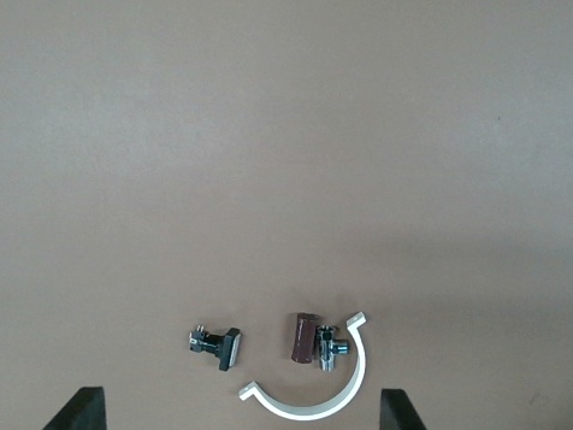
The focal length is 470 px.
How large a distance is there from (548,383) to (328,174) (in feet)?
1.37

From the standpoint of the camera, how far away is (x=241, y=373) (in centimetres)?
62.8

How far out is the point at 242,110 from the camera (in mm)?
599

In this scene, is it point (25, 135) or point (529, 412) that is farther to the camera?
point (529, 412)

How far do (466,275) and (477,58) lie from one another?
276 millimetres

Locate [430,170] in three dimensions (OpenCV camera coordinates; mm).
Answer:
(185, -57, 609)

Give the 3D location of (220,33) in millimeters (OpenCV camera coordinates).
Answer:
(-82, -227, 591)

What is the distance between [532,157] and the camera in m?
0.61

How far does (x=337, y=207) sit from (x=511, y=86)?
265mm

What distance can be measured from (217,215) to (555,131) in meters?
0.45

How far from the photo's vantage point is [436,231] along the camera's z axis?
0.62m

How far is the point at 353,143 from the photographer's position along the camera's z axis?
605 mm

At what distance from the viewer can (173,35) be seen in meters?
0.59

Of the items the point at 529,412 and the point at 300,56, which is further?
the point at 529,412

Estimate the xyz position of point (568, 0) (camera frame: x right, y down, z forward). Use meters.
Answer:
(0.347, -0.263, 0.594)

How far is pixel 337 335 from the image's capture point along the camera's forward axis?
24.60 inches

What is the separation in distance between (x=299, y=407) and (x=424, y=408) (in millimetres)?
173

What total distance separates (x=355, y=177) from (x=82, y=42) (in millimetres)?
386

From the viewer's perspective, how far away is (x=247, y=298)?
620 mm

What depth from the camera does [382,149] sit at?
1.989ft
